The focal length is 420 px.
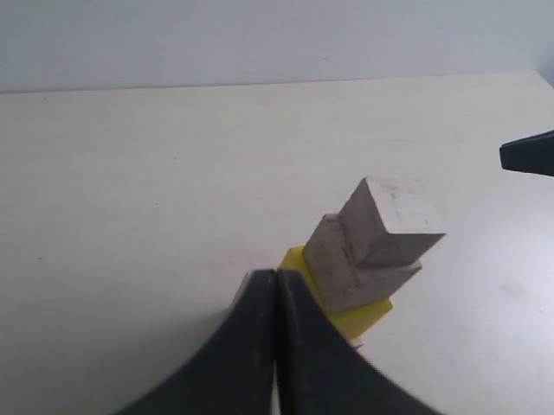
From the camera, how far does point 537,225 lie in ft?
2.051

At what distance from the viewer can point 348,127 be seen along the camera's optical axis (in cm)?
64.4

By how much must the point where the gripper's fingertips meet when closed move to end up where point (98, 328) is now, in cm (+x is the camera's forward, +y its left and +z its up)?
(25.6, 15.7, -9.1)

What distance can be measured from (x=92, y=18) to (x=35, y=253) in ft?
0.853

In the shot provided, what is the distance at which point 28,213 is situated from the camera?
423 mm

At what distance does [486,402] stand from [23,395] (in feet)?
1.395

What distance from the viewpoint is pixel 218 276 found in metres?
0.437

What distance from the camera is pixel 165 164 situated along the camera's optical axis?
50.7cm

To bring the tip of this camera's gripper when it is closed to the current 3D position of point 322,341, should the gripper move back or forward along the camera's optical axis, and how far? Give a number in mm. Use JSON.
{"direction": "back", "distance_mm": 39}

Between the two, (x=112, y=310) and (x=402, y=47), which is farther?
(x=402, y=47)

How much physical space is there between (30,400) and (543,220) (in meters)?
0.668

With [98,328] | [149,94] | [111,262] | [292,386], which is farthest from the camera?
[149,94]

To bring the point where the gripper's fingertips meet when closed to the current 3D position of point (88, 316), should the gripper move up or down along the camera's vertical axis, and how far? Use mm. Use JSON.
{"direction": "down", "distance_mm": 81}

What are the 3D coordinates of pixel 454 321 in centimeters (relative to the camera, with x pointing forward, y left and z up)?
(48.4, -20.1, -15.0)

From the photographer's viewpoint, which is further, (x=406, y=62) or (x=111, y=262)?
(x=406, y=62)

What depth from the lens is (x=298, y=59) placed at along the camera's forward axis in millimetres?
639

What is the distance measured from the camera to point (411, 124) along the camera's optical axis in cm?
69.2

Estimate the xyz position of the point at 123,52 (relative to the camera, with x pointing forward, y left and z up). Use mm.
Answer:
(523, 185, 166)

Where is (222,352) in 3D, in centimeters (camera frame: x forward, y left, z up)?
(7.6, 0.9, -2.9)

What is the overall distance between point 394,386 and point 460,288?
500mm

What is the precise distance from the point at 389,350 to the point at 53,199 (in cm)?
37.8

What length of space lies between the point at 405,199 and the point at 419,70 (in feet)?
1.952

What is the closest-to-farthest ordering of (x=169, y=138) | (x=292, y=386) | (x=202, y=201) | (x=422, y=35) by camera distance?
(x=292, y=386) < (x=202, y=201) < (x=169, y=138) < (x=422, y=35)

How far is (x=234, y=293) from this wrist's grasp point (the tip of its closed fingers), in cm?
32.2

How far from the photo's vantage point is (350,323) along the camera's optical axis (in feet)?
0.992

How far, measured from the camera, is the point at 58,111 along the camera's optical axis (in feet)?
1.680

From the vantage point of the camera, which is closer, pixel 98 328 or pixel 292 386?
pixel 292 386
